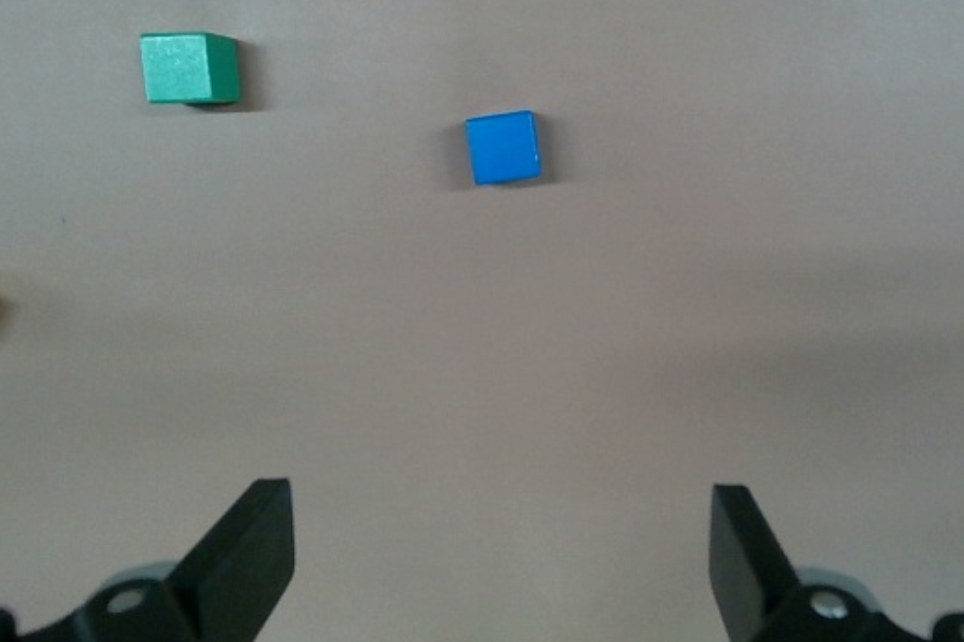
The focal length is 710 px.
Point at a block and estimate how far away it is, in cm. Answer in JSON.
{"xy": [190, 68], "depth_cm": 51.8}
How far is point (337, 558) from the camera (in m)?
0.64
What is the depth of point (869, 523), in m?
0.64
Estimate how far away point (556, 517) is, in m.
0.64
